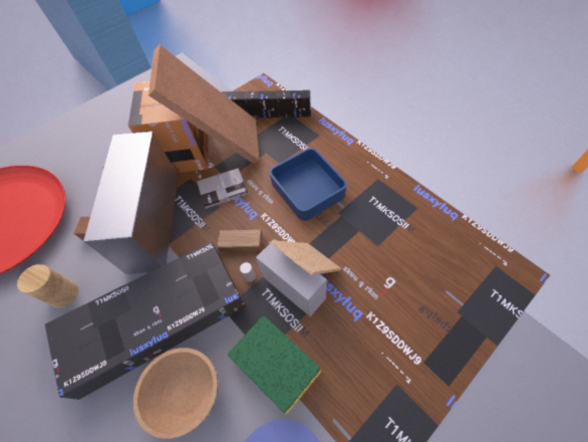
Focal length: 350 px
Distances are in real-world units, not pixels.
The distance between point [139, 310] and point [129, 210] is 11.8 cm.
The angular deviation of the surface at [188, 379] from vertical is 90 deg.
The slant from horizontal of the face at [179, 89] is 55 deg.
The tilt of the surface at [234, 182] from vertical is 80 deg.
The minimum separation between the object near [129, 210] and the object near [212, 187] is 3.0 cm.
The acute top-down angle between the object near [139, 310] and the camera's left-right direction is 29 deg.
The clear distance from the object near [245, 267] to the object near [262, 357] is 5.9 cm.
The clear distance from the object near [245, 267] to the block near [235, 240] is 3.1 cm.
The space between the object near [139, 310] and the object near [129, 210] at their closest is 1.3 cm.
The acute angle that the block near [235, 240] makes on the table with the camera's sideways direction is 1 deg.
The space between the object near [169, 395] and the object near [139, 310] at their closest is 1.3 cm.
